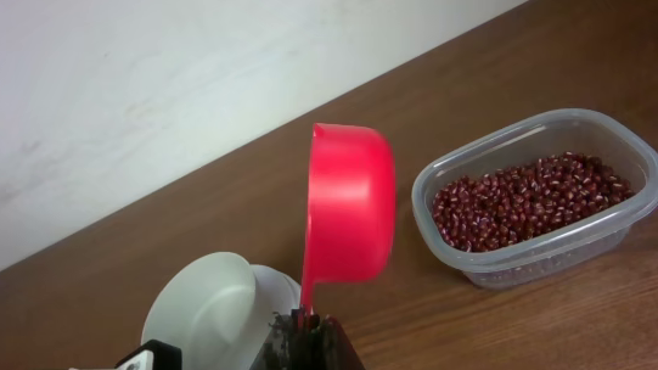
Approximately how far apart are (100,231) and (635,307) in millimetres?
756

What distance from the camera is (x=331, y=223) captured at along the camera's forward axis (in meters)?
0.09

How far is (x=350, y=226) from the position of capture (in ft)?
0.30

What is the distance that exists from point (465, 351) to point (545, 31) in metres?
0.44

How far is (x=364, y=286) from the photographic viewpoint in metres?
0.39

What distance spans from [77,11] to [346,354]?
61.8 cm

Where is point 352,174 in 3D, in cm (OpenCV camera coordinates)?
(0.5, -0.2, 9.2)

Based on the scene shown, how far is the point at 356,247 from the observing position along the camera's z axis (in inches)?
3.66

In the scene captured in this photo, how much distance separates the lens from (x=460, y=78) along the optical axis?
0.55 m

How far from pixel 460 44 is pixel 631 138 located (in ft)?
1.19

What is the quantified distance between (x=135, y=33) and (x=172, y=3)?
0.229 ft

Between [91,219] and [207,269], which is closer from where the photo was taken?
[207,269]

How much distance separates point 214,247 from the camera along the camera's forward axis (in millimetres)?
526

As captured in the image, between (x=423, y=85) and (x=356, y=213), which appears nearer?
(x=356, y=213)

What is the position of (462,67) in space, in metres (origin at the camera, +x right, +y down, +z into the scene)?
(0.187, -0.164, 0.561)

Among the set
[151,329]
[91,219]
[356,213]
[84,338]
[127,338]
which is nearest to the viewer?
[356,213]

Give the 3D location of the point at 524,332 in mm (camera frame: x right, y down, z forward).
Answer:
(147, 111, 299)

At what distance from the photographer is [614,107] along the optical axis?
1.328ft

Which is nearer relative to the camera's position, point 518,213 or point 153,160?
point 518,213

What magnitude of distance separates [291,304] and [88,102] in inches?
18.62

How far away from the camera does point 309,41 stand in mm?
589

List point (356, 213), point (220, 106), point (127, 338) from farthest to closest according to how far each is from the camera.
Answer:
point (220, 106), point (127, 338), point (356, 213)

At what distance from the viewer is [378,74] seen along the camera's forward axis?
64.0cm
